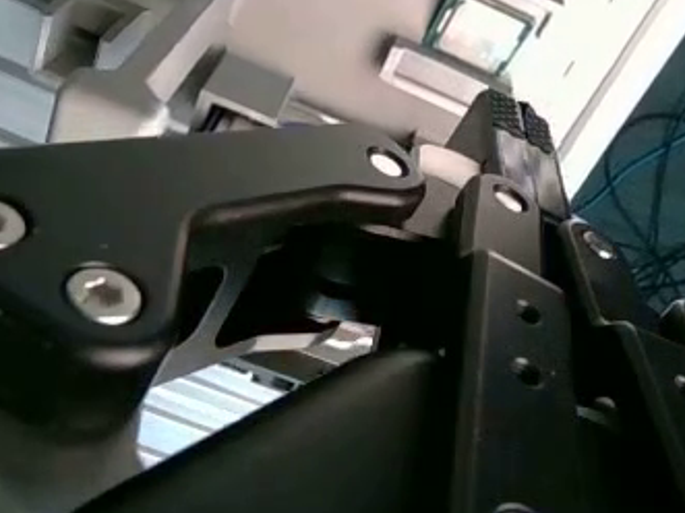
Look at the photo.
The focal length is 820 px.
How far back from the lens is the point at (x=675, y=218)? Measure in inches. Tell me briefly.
Close to 52.9 inches.
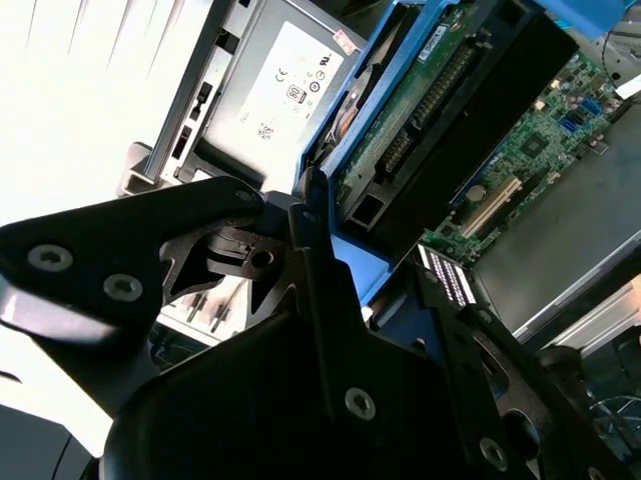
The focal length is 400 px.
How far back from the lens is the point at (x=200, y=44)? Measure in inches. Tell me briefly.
Close to 9.5 inches.
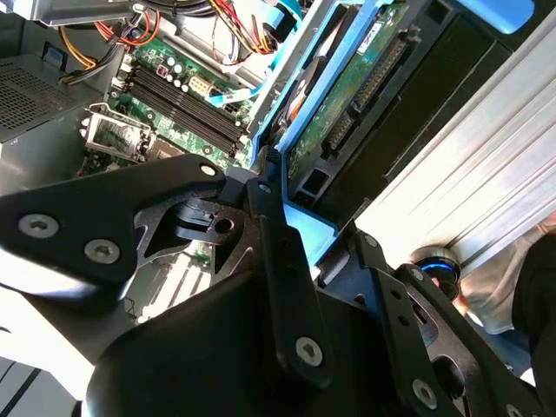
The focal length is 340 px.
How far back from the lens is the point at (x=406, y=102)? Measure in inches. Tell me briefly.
Close to 4.4 inches.
